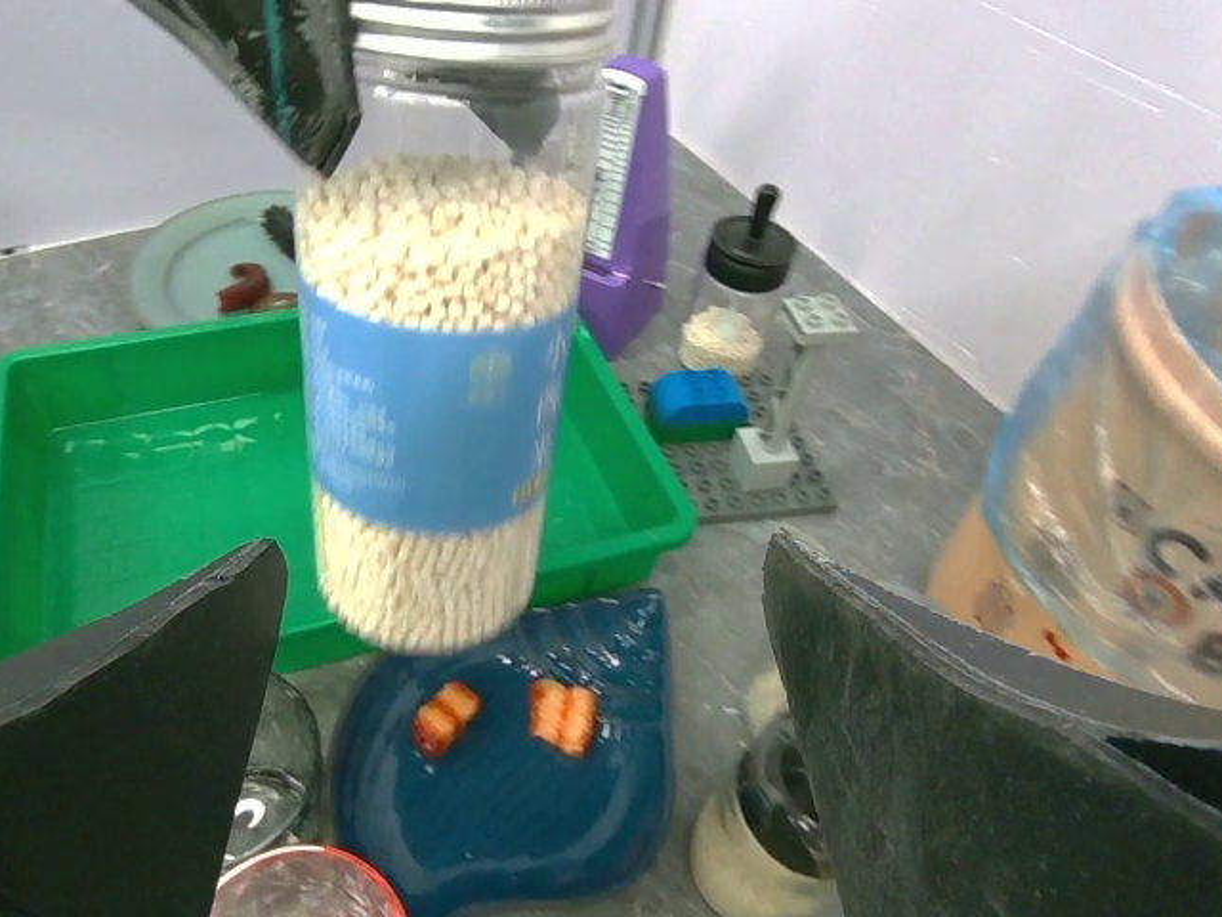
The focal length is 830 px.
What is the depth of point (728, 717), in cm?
45.1
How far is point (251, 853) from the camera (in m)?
0.377
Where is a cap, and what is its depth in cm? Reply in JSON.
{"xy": [749, 243], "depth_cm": 56.6}
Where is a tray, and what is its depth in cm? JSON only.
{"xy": [142, 440], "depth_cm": 54.3}
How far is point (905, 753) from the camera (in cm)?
9.4
